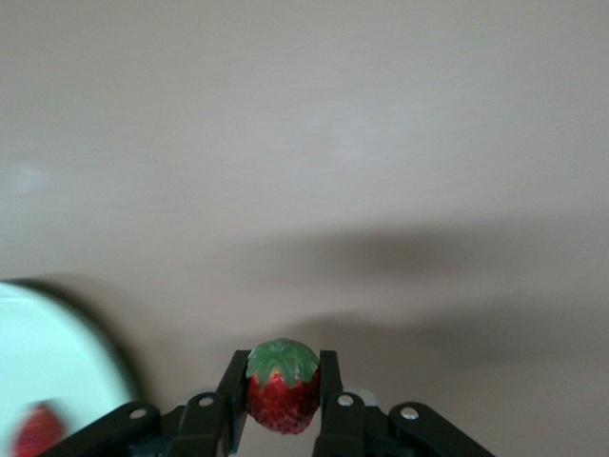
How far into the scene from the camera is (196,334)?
0.767 ft

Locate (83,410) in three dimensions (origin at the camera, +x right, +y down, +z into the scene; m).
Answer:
(-0.153, 0.122, 0.250)

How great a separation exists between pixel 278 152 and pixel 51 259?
17.3 cm

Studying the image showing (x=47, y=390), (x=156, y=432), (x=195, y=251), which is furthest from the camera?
(x=47, y=390)

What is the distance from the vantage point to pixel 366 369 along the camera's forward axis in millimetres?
216

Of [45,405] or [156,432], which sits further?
[45,405]

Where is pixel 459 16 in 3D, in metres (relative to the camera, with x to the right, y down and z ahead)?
(0.077, -0.110, 0.187)

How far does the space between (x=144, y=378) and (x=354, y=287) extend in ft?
0.507

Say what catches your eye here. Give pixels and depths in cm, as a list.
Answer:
- leafy strawberry (283, 400): 13.2 cm

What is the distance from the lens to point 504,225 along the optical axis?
7.61 inches

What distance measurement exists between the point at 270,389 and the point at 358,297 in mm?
92

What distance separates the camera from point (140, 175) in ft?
0.752

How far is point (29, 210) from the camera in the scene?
24.7cm

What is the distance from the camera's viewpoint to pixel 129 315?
0.792ft

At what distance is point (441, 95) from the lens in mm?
192

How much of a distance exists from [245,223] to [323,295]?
0.206ft

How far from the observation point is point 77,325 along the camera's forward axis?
0.226 meters

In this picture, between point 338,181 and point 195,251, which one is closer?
point 338,181
